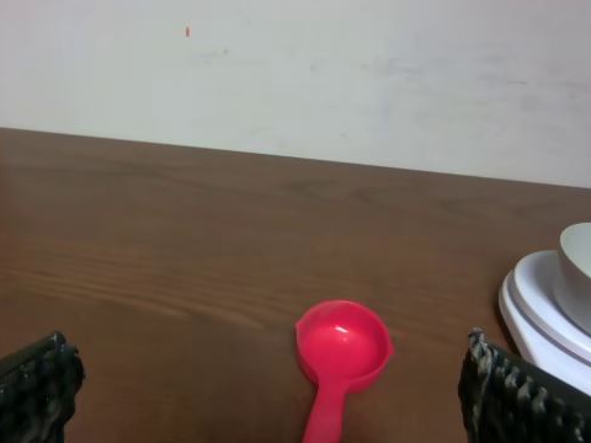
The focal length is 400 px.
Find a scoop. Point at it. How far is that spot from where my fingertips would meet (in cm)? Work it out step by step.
Where the fingertips would meet: pixel (269, 362), depth: about 9.5 cm
Scoop: pixel (342, 339), depth: about 30.4 cm
Ahead = object depth - fingertip depth = 30.4 - 9.5 = 20.9 cm
Right of the fingertips: about 5.3 cm
Down from the fingertips: about 5.6 cm
Total distance = sqrt(ahead^2 + right^2 + down^2) = sqrt(20.9^2 + 5.3^2 + 5.6^2) = 22.3 cm
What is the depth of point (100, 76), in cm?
58.3
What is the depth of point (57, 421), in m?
0.087
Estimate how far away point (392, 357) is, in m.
0.301
